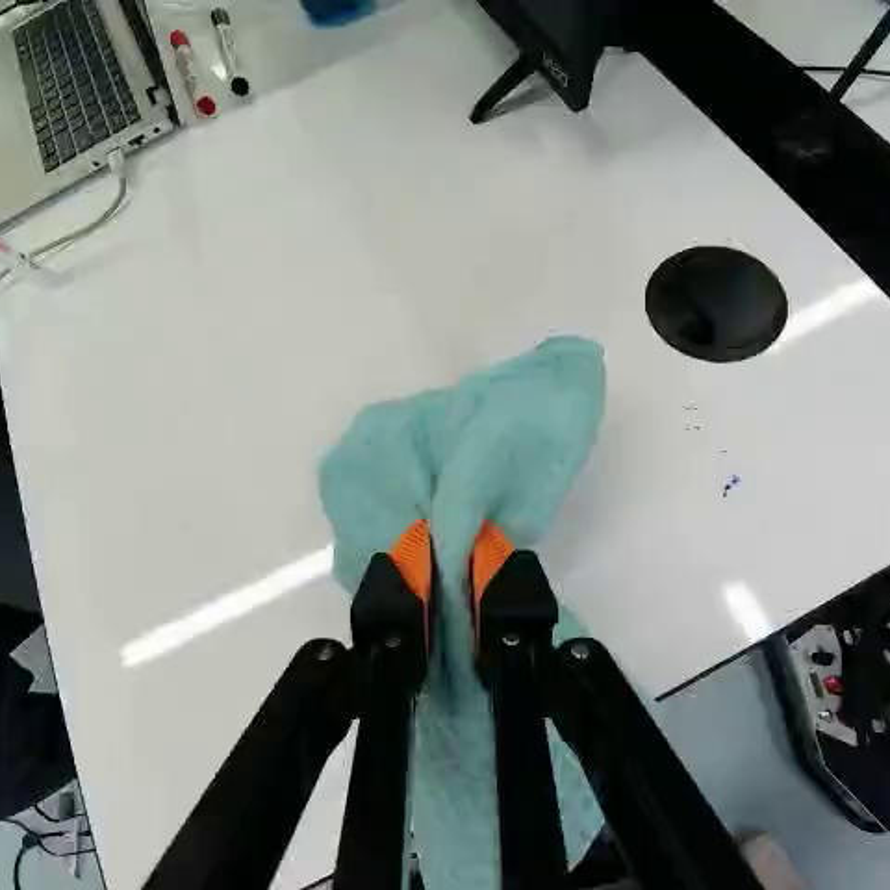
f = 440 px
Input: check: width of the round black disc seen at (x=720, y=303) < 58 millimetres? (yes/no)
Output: no
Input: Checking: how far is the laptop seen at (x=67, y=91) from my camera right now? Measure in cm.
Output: approx. 41.9 centimetres
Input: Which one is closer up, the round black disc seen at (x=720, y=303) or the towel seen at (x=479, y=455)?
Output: the towel
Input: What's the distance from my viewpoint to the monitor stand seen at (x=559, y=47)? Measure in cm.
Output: approx. 28.3 centimetres
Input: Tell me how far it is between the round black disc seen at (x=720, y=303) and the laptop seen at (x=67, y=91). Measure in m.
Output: approx. 0.623 metres
